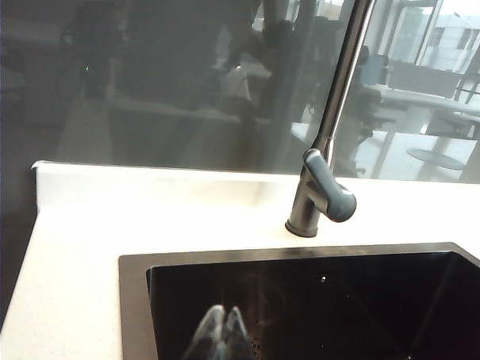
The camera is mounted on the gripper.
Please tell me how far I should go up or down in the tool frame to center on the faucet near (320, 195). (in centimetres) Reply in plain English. The up/down move of the end effector in its own frame that lines it up with the faucet near (320, 195) is 15.1 cm down.
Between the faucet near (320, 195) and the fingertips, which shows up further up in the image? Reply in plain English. The faucet near (320, 195) is further up in the image.
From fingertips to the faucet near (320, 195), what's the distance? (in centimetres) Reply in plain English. The separation between the fingertips and the faucet near (320, 195) measures 35.2 cm.
